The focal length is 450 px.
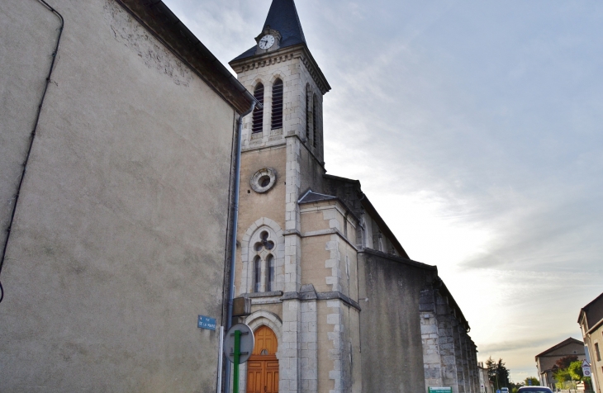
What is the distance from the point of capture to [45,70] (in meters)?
5.32

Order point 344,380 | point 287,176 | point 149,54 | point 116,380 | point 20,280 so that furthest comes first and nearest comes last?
point 287,176, point 344,380, point 149,54, point 116,380, point 20,280

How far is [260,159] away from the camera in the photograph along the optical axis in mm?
17703

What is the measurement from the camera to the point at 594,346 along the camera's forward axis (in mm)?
32969

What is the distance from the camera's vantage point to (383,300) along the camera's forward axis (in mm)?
16500

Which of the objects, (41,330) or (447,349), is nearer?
(41,330)

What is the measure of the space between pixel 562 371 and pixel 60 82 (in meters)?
65.9

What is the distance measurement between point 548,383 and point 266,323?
2930 inches

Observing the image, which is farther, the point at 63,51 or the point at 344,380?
the point at 344,380

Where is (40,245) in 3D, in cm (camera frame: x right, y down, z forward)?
(-281, 53, 490)

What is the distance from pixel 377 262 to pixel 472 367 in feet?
42.1

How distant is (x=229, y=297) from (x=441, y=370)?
31.7 ft

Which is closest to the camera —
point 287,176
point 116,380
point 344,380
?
point 116,380

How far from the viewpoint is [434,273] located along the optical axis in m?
15.9

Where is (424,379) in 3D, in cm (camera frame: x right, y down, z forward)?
(401, 595, 1478)

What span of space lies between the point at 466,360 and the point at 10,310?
21.7m

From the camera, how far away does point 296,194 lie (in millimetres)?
16344

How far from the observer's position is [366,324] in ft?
53.7

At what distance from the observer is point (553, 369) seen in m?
68.5

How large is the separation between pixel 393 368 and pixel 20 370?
43.3ft

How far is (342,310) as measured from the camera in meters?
14.7

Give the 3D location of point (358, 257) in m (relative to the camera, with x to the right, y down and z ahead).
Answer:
(2.22, 2.34, 17.56)
